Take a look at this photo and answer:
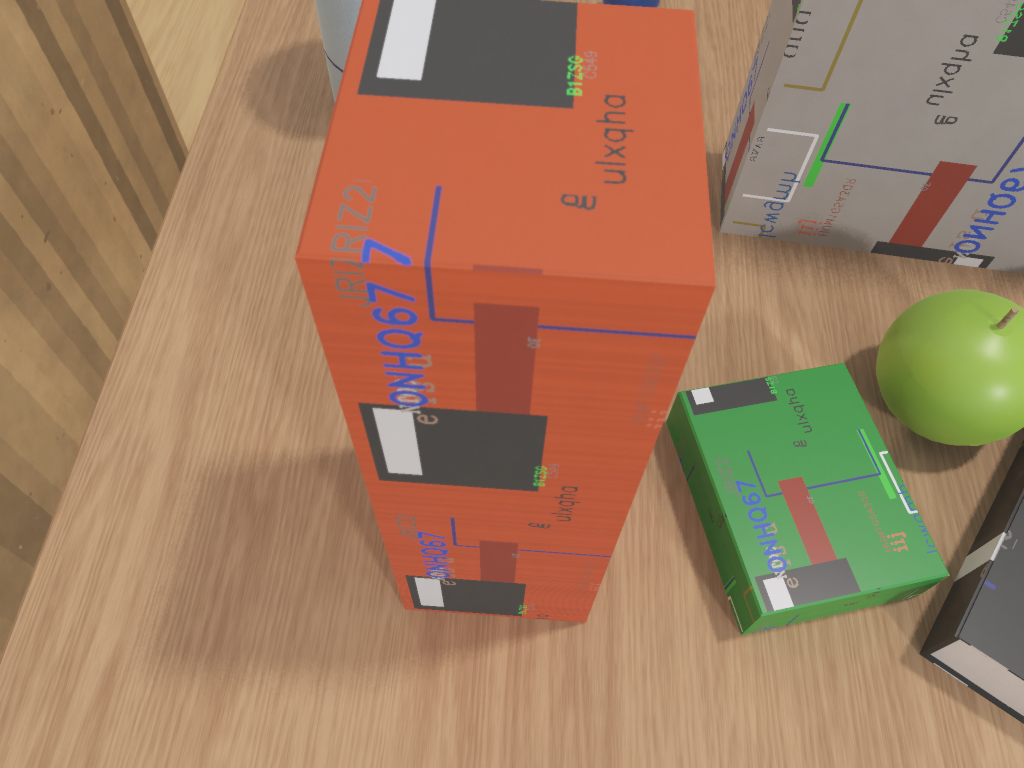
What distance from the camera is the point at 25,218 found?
0.848m

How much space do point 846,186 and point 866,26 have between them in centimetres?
7.9

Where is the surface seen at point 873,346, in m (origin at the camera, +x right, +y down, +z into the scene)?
(0.161, -0.017, 0.364)

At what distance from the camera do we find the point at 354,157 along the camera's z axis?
0.139 metres

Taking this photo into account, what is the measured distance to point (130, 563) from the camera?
0.305 meters

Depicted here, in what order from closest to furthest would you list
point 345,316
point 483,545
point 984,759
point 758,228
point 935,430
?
point 345,316 → point 483,545 → point 984,759 → point 935,430 → point 758,228

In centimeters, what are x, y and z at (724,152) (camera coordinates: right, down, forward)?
(10.8, -11.8, 41.8)

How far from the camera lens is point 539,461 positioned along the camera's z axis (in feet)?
0.607

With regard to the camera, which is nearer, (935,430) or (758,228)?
(935,430)

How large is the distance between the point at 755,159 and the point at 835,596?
0.186 meters

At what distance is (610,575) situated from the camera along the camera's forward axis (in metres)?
0.307

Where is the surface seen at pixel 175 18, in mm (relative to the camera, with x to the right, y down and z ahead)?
(-636, -691, 1549)

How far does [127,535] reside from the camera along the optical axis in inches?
12.22

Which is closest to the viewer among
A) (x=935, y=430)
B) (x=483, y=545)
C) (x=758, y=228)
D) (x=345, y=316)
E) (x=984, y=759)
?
(x=345, y=316)

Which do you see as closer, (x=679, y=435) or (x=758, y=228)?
(x=679, y=435)

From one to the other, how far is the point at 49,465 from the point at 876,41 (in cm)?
92.8

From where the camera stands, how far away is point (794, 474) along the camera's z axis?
30.1 centimetres

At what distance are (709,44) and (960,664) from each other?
0.348m

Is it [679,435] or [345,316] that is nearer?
[345,316]

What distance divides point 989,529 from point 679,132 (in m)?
0.244

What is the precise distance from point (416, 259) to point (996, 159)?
0.305 m

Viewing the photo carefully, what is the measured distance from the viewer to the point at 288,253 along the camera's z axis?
38.3 cm

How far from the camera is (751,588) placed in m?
0.279
